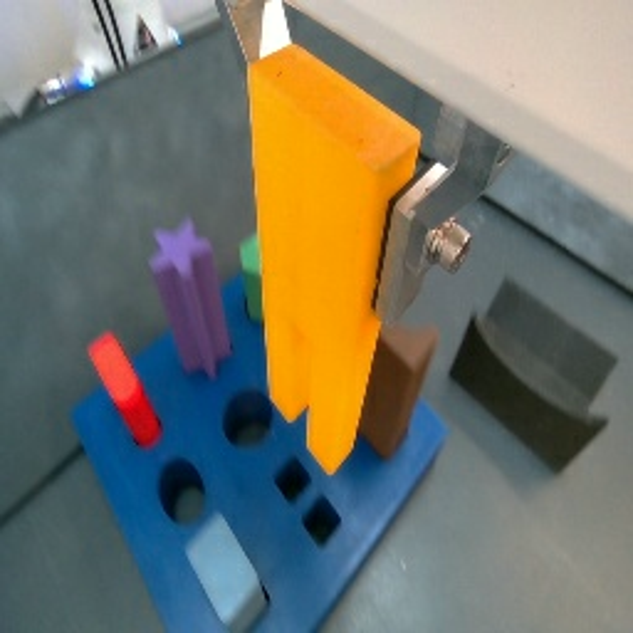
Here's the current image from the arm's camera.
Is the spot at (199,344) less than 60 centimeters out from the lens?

yes

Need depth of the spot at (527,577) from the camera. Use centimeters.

31.4 centimeters

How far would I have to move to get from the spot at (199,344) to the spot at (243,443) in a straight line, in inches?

3.6 inches

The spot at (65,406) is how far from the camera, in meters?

0.354 meters

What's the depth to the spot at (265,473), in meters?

0.303 meters

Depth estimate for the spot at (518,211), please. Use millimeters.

515 millimeters

